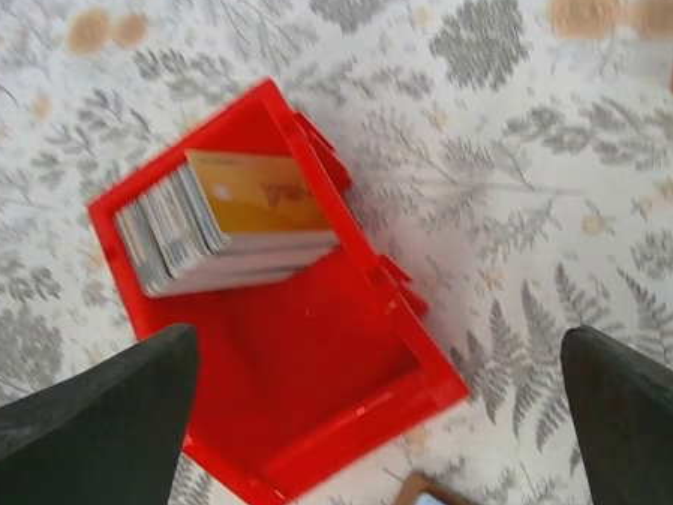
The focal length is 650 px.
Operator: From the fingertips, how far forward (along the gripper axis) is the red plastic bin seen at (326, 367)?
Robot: about 102 millimetres
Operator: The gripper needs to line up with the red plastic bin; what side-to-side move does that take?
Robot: 30 millimetres left
